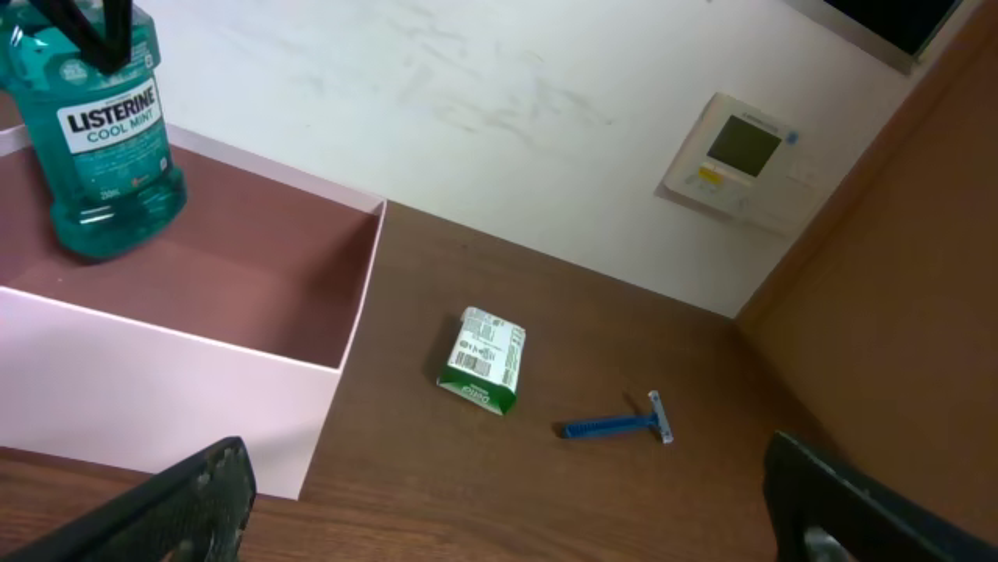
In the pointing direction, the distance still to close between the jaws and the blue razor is 26 centimetres.
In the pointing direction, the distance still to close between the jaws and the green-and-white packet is 24 centimetres.
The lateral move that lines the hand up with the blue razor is 10 centimetres right.
